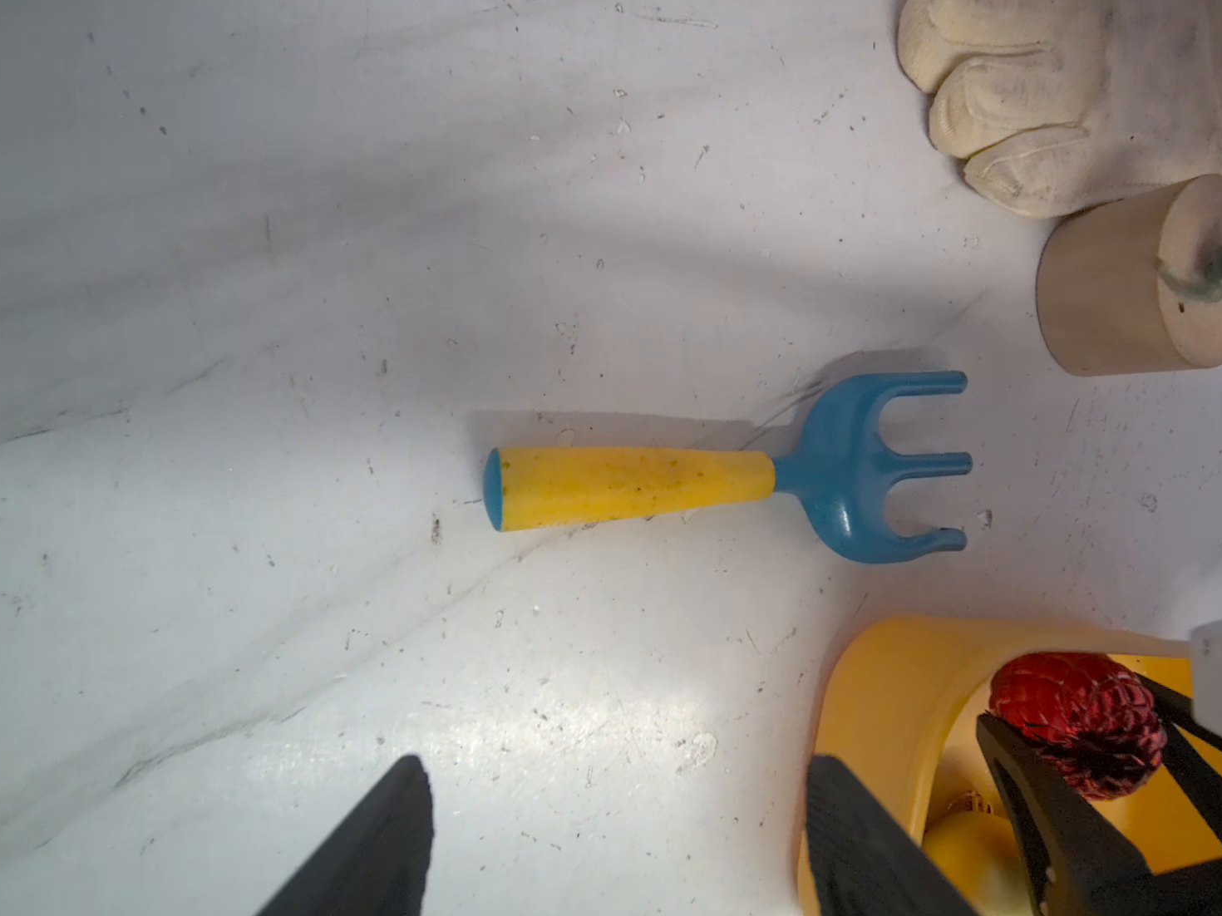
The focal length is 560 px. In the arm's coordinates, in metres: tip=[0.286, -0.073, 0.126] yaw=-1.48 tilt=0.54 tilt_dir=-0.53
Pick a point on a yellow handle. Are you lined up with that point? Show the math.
Yellow handle: pixel (559, 483)
Where the gripper would land: (526, 611)
Error right in the image ≈ 0.006 m
Error up in the image ≈ 0.044 m
Image right, in the arm's axes = (cos(yaw), sin(yaw)) = (cos(-1.48), sin(-1.48)) = (0.091, -0.996)
Image up, in the arm's axes = (-sin(yaw), cos(yaw)) = (0.996, 0.091)
Move = error right · image right + error up · image up = 0.006 · (0.091, -0.996) + 0.044 · (0.996, 0.091) = (0.044, -0.002) m
New position = tip + move = (0.286, -0.073) + (0.044, -0.002) = (0.330, -0.075) m
Length of the move = √(0.044² + (-0.002)²) = 0.044 m
Lined up (within 0.02 m)? 0.044 ≥ 0.02, so no
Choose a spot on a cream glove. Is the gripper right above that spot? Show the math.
Cream glove: pixel (1091, 85)
Where the gripper would land: (526, 611)
Error right in the image ≈ 0.259 m
Error up in the image ≈ 0.210 m
Image right, in the arm's axes = (cos(yaw), sin(yaw)) = (cos(-1.48), sin(-1.48)) = (0.091, -0.996)
Image up, in the arm's axes = (-sin(yaw), cos(yaw)) = (0.996, 0.091)
Move = error right · image right + error up · image up = 0.259 · (0.091, -0.996) + 0.210 · (0.996, 0.091) = (0.233, -0.239) m
New position = tip + move = (0.286, -0.073) + (0.233, -0.239) = (0.519, -0.312) m
Length of the move = √(0.233² + (-0.239)²) = 0.334 m
Lined up (within 0.02 m)? 0.334 ≥ 0.02, so no
